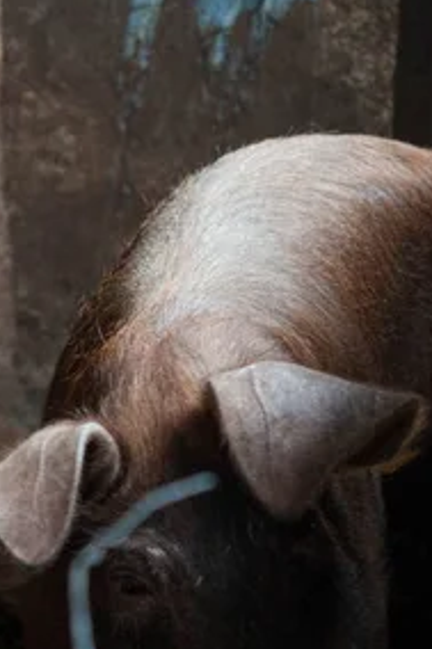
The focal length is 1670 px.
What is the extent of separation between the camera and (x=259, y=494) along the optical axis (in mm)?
2249

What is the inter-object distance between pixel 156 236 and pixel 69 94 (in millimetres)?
1089

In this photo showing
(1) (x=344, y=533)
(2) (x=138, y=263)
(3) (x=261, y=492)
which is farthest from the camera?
(2) (x=138, y=263)

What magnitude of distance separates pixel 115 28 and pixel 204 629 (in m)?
2.18

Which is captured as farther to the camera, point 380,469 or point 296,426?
point 380,469

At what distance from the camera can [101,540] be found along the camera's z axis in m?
2.47

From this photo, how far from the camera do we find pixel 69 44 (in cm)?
419

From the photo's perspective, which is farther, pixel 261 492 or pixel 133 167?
pixel 133 167

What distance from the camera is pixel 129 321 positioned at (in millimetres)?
2891

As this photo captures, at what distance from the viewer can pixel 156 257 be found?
3128mm

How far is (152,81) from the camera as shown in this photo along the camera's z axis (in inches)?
165

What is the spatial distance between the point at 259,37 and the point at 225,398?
1966 millimetres

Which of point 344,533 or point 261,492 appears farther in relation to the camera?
point 344,533

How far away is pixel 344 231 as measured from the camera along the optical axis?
3364 millimetres

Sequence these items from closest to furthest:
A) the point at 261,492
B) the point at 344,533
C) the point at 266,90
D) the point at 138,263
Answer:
the point at 261,492 < the point at 344,533 < the point at 138,263 < the point at 266,90

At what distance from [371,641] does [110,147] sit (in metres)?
1.98

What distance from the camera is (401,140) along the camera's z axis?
4054 millimetres

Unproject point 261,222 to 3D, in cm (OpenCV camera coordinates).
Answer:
(9, -20, 326)

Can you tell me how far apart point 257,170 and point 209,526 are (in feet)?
4.13

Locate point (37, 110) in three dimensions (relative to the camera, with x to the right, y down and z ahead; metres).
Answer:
(-0.45, -0.53, 4.24)

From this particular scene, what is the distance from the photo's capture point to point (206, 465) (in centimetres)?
244

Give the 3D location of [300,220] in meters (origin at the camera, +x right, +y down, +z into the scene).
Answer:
(0.17, -0.21, 3.33)

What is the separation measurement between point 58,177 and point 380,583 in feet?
6.10
